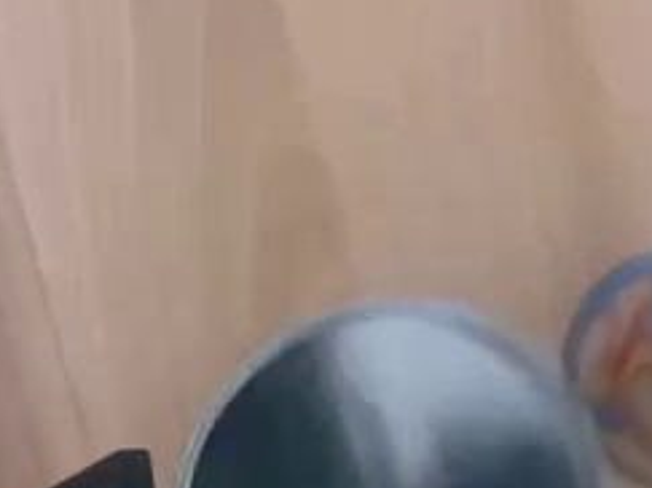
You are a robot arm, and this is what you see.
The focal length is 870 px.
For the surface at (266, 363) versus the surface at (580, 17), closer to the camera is the surface at (266, 363).
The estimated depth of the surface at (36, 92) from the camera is 23.3 cm.
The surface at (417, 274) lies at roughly 23.6 cm from the camera.
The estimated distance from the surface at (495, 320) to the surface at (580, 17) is 9.1 cm.
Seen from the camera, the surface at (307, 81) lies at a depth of 24.2 cm.
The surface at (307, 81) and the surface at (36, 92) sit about 7.0 cm from each other.
